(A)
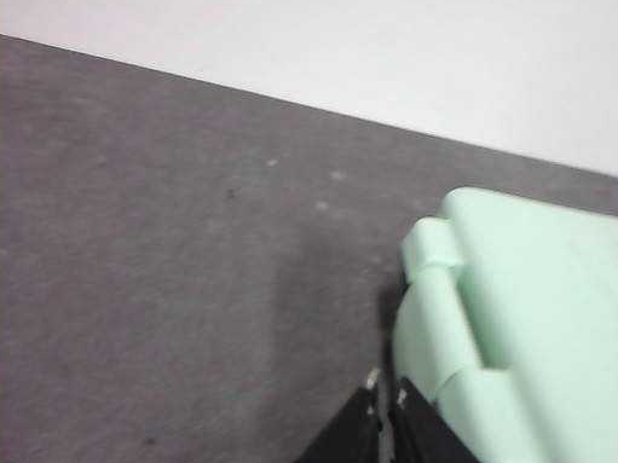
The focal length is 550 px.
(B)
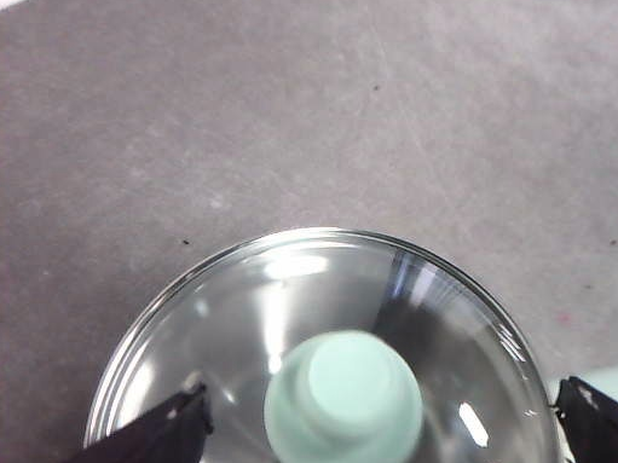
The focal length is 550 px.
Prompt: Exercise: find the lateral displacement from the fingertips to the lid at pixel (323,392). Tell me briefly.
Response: Maybe 19 millimeters to the left.

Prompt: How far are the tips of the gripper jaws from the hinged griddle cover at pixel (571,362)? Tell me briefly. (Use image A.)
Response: 126 millimeters away.

